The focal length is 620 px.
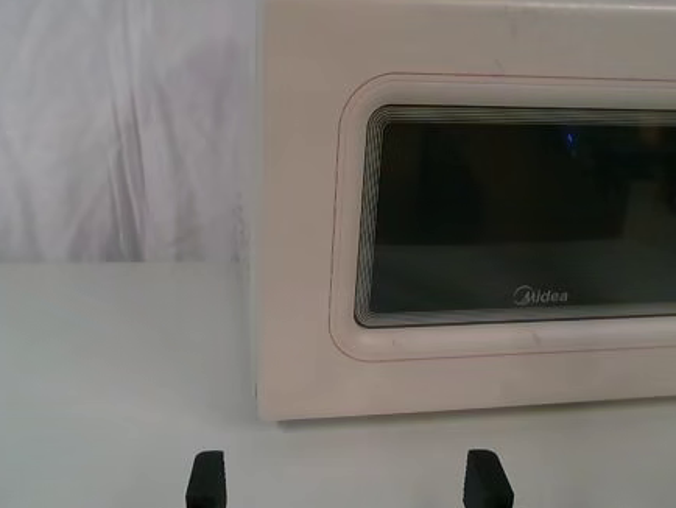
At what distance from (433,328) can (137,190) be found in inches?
16.20

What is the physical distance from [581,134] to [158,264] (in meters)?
0.424

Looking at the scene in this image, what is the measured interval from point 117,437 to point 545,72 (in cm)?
31.6

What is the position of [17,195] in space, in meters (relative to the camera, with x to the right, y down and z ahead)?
(-0.338, -0.062, 0.634)

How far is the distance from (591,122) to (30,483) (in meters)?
0.360

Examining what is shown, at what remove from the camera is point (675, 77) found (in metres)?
0.327

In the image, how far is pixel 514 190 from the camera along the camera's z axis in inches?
13.42

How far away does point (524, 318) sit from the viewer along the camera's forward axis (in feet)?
1.229

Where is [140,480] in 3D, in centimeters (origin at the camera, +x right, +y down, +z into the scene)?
(-10.9, 12.6, 33.5)

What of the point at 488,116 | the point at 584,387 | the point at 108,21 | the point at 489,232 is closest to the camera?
the point at 488,116

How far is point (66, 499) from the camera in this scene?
318mm

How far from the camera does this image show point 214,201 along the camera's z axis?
2.198ft

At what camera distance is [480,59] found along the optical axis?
0.303 meters

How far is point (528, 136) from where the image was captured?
32.9 centimetres

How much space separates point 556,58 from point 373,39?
0.311 feet

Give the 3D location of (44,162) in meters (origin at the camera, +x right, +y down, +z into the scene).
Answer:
(-0.305, -0.095, 0.627)

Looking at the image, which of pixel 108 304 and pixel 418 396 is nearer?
pixel 418 396

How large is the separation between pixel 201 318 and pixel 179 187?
0.662 feet

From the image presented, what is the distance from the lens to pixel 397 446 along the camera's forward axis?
0.370m

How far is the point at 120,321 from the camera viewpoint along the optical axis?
49.9cm

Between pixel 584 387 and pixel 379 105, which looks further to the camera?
pixel 584 387

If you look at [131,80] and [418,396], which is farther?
[131,80]

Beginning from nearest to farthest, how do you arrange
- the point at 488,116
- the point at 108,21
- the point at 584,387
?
the point at 488,116 < the point at 584,387 < the point at 108,21
